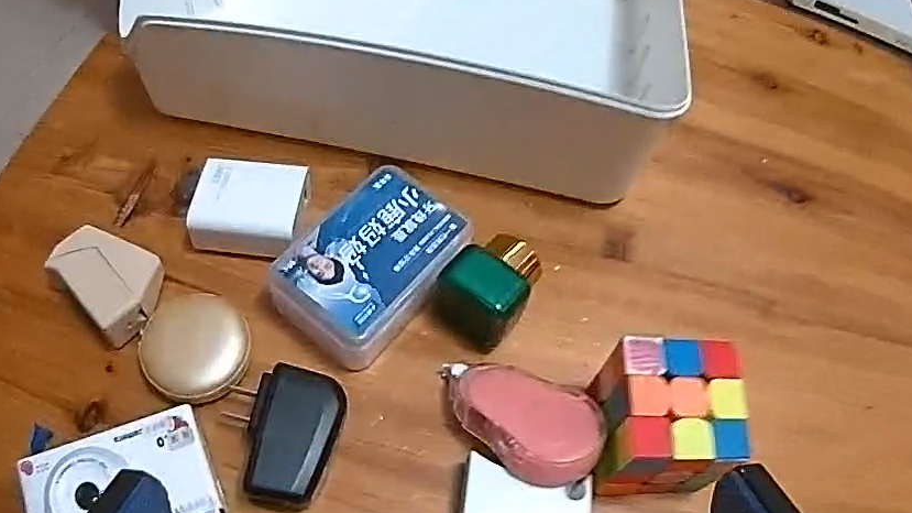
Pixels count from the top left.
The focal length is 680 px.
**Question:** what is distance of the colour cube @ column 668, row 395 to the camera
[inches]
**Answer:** It's 10.0 in away.

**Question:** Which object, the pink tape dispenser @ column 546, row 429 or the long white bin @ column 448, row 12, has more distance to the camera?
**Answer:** The farther one is the long white bin.

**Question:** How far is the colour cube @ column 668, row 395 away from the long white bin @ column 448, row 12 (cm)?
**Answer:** My estimate is 31.1 cm.

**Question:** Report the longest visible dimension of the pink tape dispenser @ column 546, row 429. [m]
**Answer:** 0.069 m end to end.

